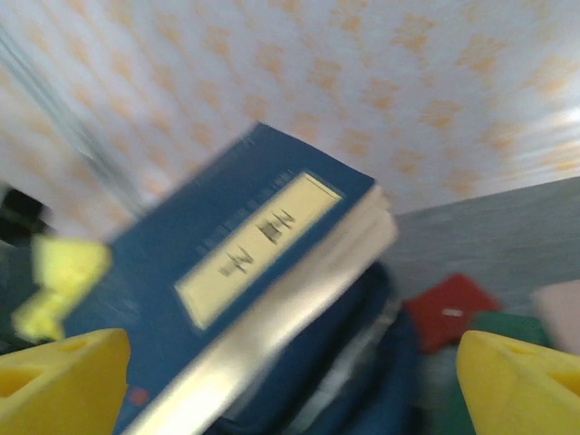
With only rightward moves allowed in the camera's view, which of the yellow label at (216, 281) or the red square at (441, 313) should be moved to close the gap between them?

the yellow label

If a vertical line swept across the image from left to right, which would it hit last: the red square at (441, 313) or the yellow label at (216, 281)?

the red square

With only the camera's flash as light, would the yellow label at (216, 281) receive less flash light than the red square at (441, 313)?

no

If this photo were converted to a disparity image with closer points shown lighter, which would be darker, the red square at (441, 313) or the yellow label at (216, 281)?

the red square

